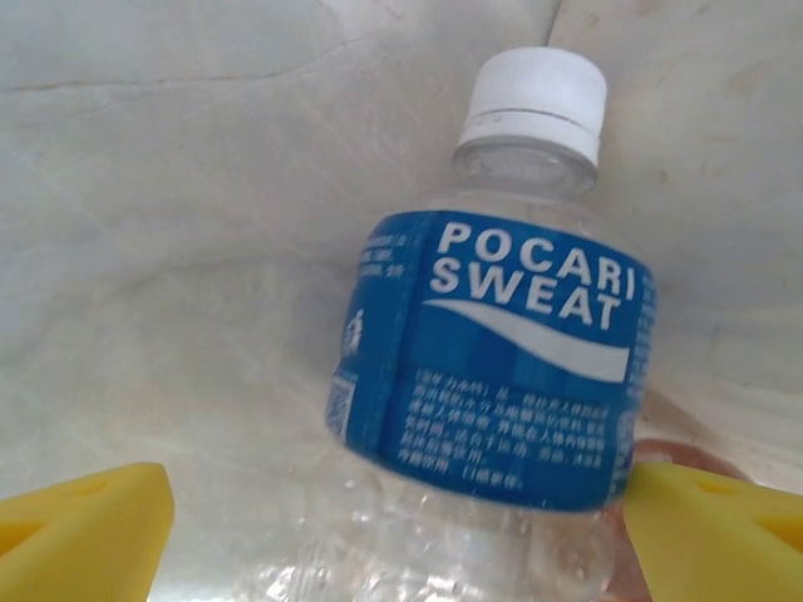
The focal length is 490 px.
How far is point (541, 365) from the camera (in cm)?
7.9
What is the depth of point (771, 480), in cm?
12.6
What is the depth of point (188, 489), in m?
0.119
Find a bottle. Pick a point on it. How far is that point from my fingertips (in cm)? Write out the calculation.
Where the fingertips would meet: at (398, 488), depth ≈ 9.3 cm
Bottle: at (489, 376), depth ≈ 7.9 cm
Forward = object depth - fingertip depth = 7.9 - 9.3 = -1.4 cm
Right of the fingertips ≈ 1.5 cm
Down from the fingertips ≈ -2.3 cm
Straight-line distance = √(forward² + right² + down²) = √((-1.4)² + 1.5² + (-2.3)²) = 3.1 cm
